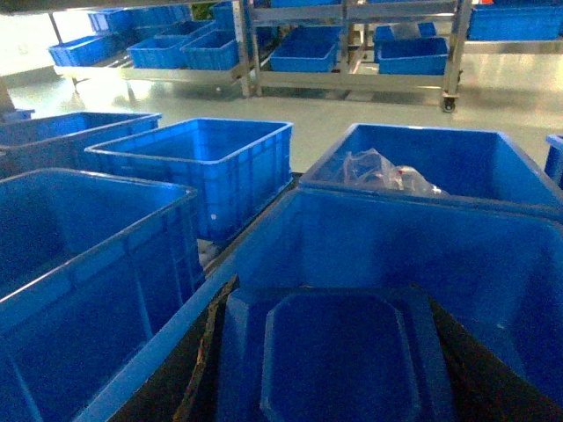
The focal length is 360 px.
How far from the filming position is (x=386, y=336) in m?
0.069

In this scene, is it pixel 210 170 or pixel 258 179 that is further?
pixel 258 179

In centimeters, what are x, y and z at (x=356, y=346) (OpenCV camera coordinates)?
(1.3, 2.4, 6.7)

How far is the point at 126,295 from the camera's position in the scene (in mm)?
401

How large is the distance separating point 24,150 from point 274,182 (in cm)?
54.4

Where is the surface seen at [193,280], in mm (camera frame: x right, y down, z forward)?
(-140, 88, 521)

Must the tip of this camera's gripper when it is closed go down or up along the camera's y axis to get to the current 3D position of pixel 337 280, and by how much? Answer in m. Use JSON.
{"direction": "down", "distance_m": 0.066}

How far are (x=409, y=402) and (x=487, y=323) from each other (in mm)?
482

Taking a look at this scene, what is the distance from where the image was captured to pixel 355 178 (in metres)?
0.693

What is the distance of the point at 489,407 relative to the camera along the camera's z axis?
5.9 cm

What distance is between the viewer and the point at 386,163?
2.271 feet

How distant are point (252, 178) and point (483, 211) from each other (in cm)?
47.2

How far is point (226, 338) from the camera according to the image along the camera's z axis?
0.070 m

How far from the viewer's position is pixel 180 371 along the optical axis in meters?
0.064

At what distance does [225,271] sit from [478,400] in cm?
27.4

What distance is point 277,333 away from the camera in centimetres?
6.9

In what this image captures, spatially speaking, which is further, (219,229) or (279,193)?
(279,193)

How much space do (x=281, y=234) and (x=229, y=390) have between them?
37.4cm

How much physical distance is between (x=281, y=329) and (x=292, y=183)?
92.9 centimetres

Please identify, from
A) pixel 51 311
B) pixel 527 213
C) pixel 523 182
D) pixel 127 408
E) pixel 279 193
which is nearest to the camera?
pixel 127 408

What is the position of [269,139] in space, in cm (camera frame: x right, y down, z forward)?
(-4.5, -18.8, 82.7)

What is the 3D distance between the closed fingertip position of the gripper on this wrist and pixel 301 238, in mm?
413

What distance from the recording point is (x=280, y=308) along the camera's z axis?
0.072 metres

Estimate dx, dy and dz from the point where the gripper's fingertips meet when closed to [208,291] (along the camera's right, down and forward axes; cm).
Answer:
(-7.5, 3.6, 19.1)

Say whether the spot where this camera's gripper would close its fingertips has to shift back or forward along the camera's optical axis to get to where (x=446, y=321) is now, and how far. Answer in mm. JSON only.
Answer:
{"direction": "back", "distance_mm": 29}

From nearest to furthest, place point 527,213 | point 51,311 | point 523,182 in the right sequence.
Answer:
1. point 51,311
2. point 527,213
3. point 523,182

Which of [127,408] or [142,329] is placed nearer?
[127,408]
